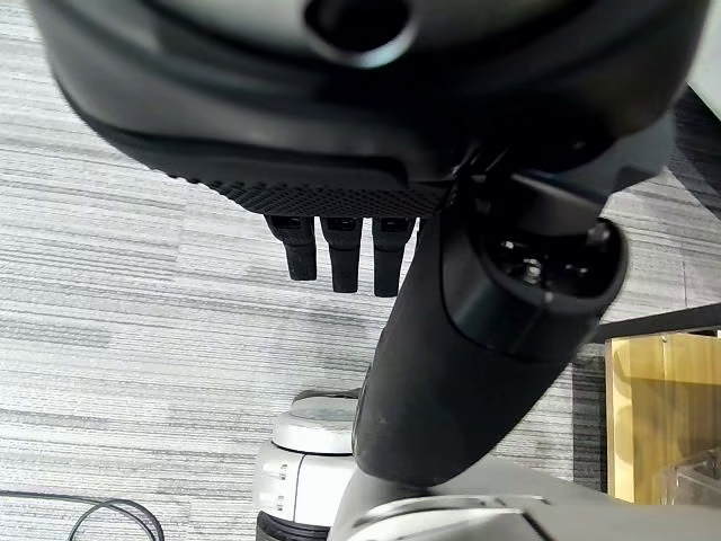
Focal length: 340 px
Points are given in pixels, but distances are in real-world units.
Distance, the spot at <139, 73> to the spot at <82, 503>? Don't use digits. Sixty-one centimetres.
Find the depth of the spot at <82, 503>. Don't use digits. Forty-three centimetres.
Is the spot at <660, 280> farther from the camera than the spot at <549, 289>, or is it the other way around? The spot at <660, 280>.
